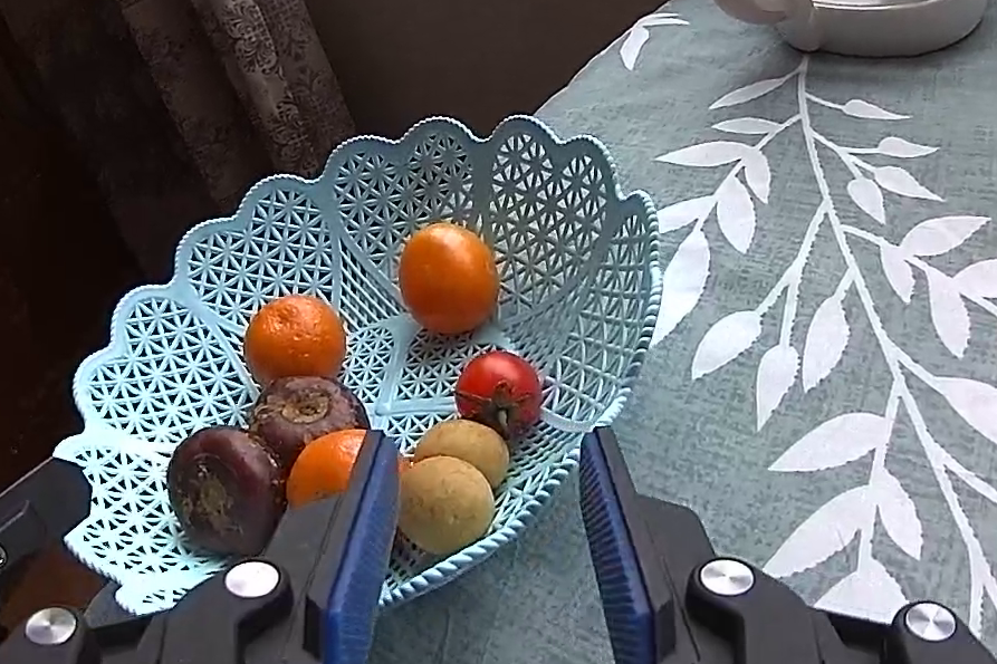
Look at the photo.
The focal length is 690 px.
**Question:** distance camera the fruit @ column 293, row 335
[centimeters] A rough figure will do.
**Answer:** ~24 cm.

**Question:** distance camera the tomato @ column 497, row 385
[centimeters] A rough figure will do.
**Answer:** ~20 cm.

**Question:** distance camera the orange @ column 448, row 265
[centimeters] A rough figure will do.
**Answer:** ~24 cm.

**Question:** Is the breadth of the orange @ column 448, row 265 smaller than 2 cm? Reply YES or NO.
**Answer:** NO.

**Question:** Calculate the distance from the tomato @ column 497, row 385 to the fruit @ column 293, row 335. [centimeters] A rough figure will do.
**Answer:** ~8 cm.

